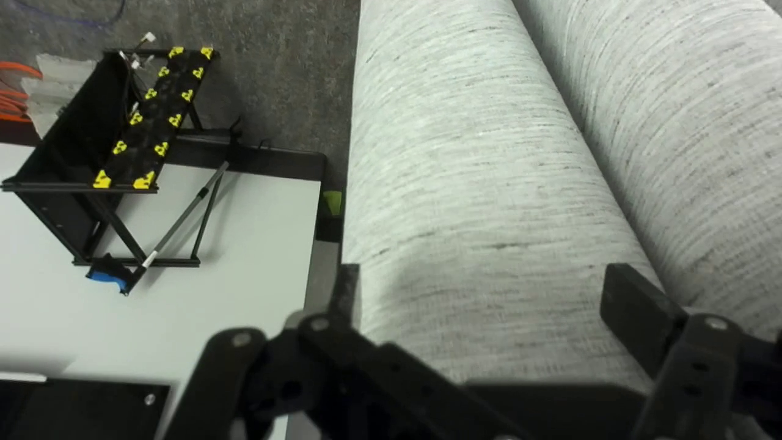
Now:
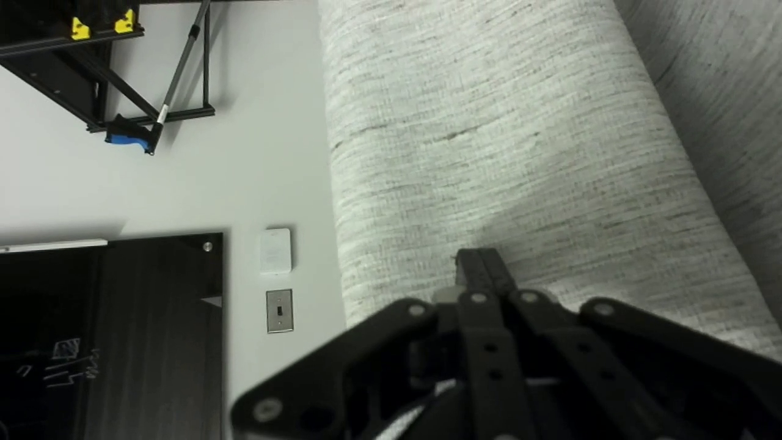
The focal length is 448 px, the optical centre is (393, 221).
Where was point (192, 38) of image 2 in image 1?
[199, 197]
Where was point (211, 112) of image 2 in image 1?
[196, 264]
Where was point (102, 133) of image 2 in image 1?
[86, 268]
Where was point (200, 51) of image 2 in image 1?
[203, 209]
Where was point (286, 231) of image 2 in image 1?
hidden
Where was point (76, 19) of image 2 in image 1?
[102, 172]
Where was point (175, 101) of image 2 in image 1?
[166, 248]
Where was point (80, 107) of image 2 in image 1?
[75, 241]
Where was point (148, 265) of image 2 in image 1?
[79, 411]
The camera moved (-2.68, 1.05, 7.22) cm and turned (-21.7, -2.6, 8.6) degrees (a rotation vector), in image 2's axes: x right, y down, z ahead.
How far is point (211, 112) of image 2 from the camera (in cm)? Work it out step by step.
In image 1: (196, 264)
Lens distortion: small
Without the rotation = (196, 264) rotated by (21.7, 2.6, -8.6) degrees = (211, 121)
Parallax in y = 121 − 112 = 9 px, too small to triangulate
Estimated depth ≈ 140.5 cm
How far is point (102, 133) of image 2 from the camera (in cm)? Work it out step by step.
In image 1: (86, 268)
Lens distortion: small
Without the rotation = (86, 268) rotated by (21.7, 2.6, -8.6) degrees = (109, 141)
Parallax in y = 141 − 133 = 8 px, too small to triangulate
Estimated depth ≈ 138.7 cm
